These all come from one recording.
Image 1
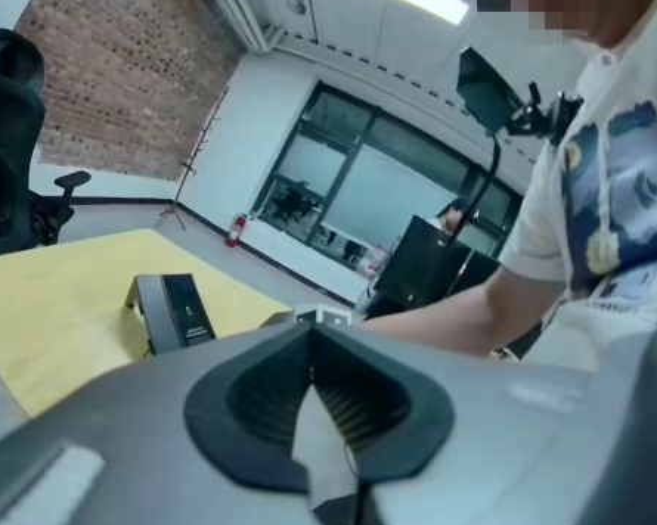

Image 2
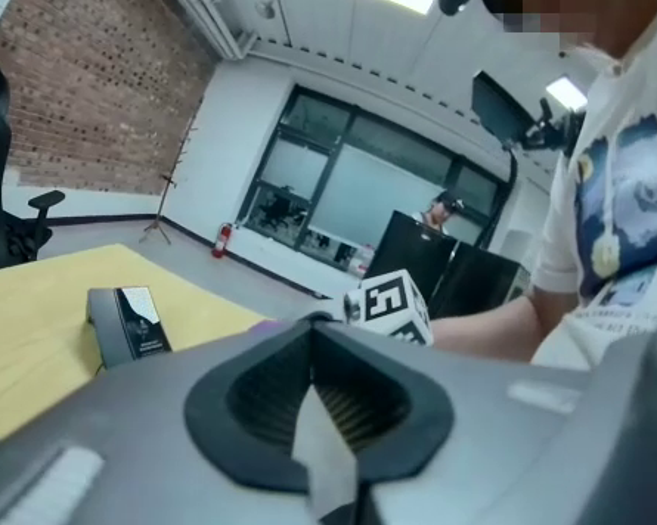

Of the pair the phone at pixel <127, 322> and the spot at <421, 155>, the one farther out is the spot at <421, 155>.
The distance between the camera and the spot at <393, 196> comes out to 2.81 m.
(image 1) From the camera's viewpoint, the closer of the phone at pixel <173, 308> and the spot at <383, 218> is the phone at pixel <173, 308>.
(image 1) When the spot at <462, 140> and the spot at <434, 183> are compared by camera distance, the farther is the spot at <434, 183>.
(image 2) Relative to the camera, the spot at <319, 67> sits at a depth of 1.99 m.
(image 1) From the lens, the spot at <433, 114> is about 2.13 m away.
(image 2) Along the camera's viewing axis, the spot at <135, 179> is 1.81 m out.
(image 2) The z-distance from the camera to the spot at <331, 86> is 2.21 m.
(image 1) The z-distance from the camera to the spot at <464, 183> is 2.76 m.
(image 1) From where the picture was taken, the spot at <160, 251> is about 0.55 m away.
